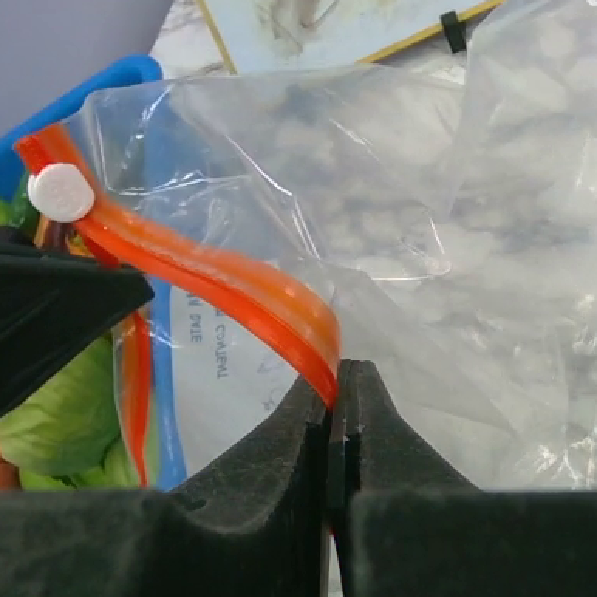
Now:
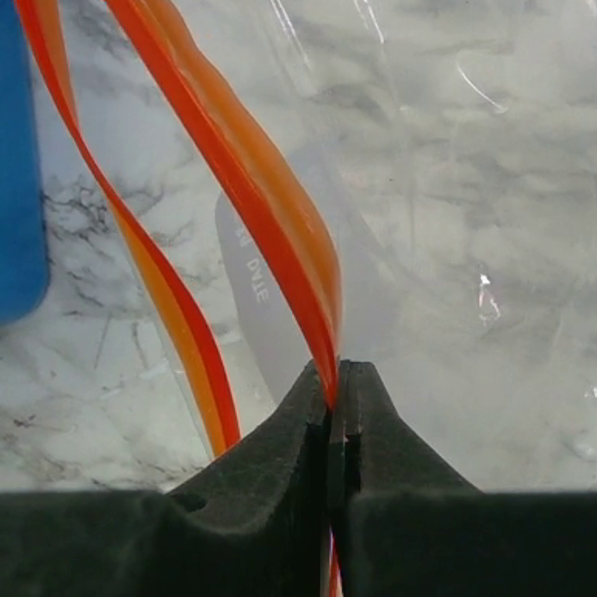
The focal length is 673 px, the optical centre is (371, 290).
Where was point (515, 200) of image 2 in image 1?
[596, 375]
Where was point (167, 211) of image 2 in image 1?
hidden
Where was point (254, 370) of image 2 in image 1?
hidden
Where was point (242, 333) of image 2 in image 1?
hidden
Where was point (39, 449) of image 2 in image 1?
out of view
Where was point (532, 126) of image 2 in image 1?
out of view
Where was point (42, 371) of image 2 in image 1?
hidden
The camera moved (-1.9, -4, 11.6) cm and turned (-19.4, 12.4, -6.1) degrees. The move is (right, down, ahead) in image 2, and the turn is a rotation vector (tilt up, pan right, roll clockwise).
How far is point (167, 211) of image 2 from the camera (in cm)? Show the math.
Match in image 1: hidden, so can't triangulate
Depth by eye ≈ 36.1 cm
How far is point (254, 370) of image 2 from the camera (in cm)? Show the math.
Match in image 1: hidden, so can't triangulate
Depth by eye ≈ 34.3 cm
